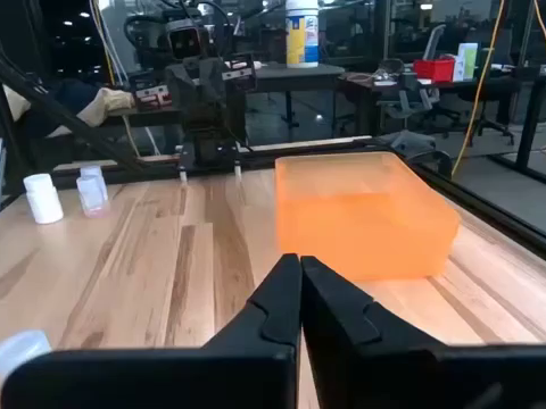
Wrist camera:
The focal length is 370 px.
Estimate, in the real 3D scene, the distance from the surface at [487, 238] to the surface at [163, 345]. Measure in cm. Roughly is fine. Leave out the unit.
40

Estimate, in the real 3D scene, the distance from the surface at [191, 266] to the surface at [2, 163]. Measure in cm. Roughly is fine. Leave out the unit.
47

Estimate, in the real 3D scene, the distance from the surface at [303, 289] to the surface at [125, 224]. Measure in cm. Roughly is fine. Leave out the unit.
52

